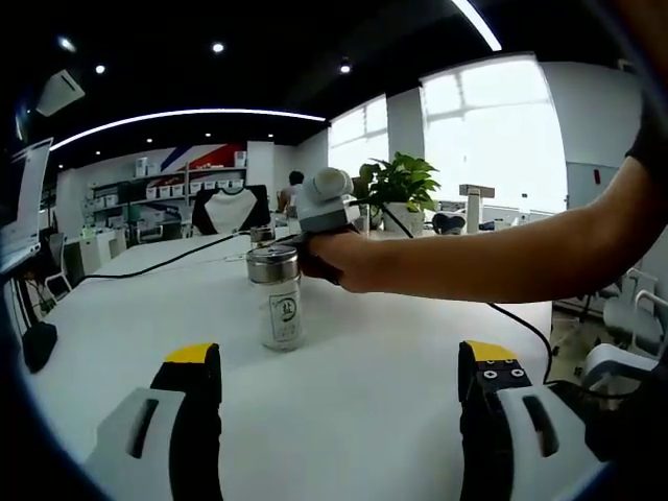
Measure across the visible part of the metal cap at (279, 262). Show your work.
True span ≈ 4.1 cm
Opposite edges: (247, 267), (297, 260)
Span in the image = √((297 − 247)² + (267 − 260)²) = 50 px
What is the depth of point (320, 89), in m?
2.99
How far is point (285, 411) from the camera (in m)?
0.11
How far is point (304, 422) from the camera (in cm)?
10.3
